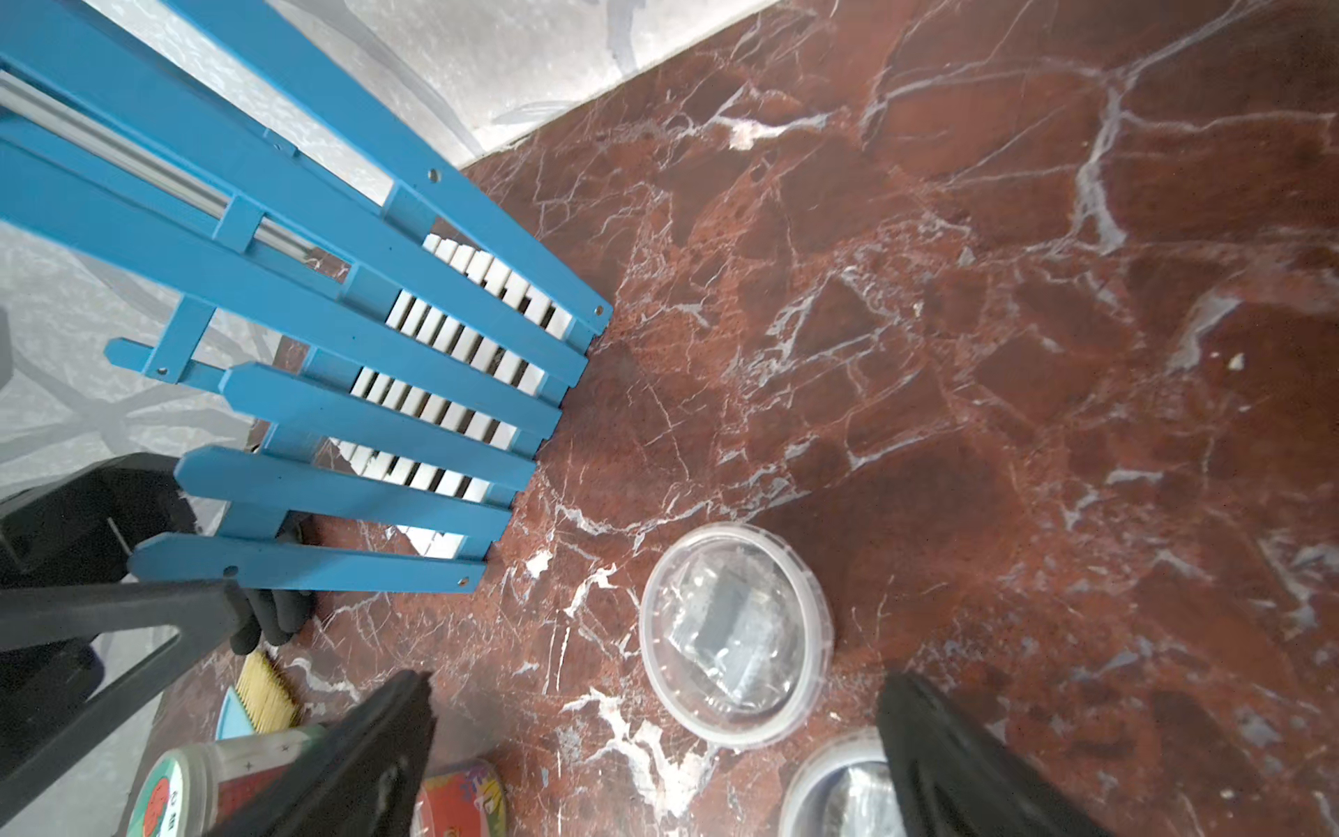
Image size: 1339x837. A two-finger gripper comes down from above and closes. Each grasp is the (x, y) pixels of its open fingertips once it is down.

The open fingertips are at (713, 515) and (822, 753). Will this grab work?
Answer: Yes

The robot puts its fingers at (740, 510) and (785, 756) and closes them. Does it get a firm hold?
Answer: Yes

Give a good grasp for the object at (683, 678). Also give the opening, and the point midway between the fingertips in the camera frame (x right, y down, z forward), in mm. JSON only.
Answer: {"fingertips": [[736, 506], [771, 764]], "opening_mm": 90, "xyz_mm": [40, 76, 190]}

